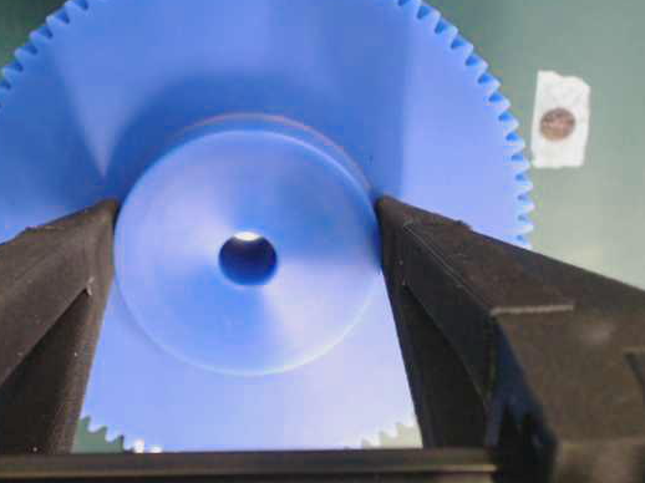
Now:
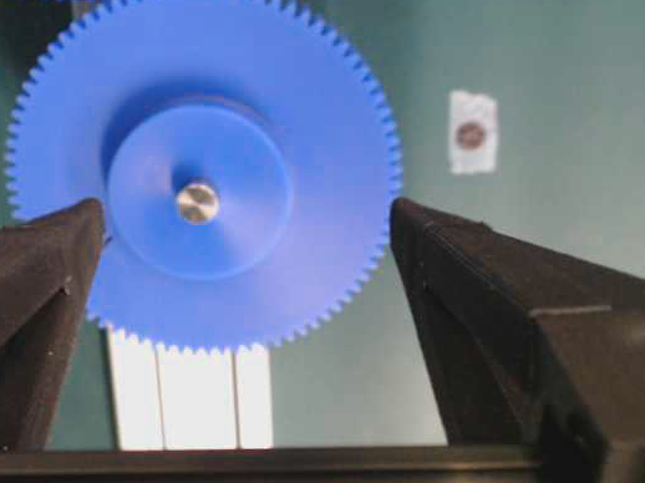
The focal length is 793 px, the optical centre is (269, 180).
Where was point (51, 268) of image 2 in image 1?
on the gripper
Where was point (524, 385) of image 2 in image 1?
on the gripper
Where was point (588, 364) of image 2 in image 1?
on the gripper
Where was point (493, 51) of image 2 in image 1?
[591, 25]
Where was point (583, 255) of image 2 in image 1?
out of view
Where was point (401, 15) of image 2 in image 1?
out of view
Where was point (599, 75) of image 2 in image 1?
out of view
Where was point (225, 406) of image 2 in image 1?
hidden
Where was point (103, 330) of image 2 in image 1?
hidden
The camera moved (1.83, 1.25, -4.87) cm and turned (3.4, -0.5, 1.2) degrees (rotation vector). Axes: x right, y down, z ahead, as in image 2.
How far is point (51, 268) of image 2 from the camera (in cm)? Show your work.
Same point in image 1: it moves with the camera, so can't triangulate
Depth ≈ 13.3 cm
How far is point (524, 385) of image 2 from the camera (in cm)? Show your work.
Same point in image 1: it moves with the camera, so can't triangulate
Depth ≈ 10.0 cm
